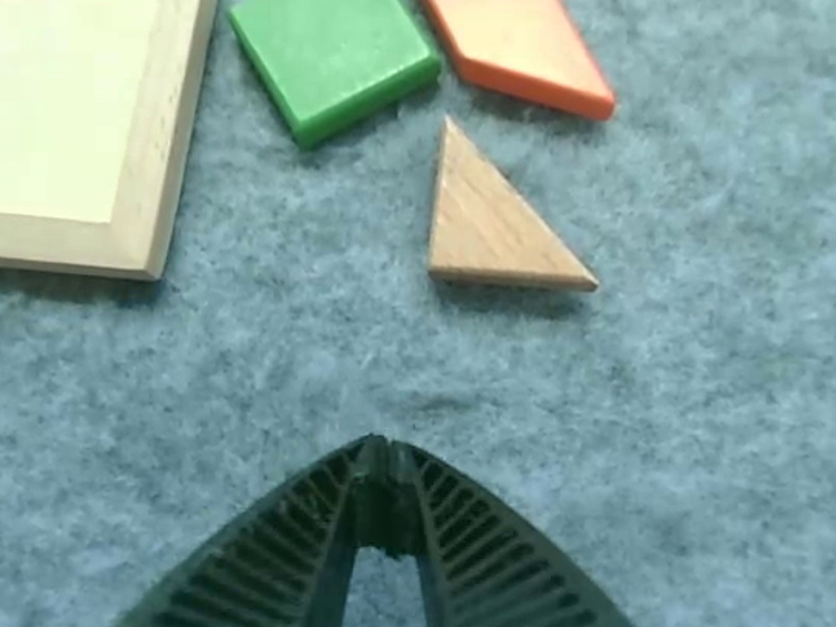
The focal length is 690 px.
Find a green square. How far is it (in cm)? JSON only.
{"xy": [333, 45], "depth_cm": 15.3}
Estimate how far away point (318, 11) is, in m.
0.15
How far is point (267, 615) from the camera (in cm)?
8.5
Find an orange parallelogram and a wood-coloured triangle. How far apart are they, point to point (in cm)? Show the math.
Orange parallelogram: pixel (506, 28), depth ≈ 15.4 cm
Wood-coloured triangle: pixel (491, 224), depth ≈ 14.4 cm
Difference in the image plane ≈ 4.5 cm
Depth difference = 15.4 − 14.4 = 1.0 cm
Distance = √(difference in the image plane² + depth difference²) = √(4.5² + 1.0²) = 4.6 cm
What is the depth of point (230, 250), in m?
0.15
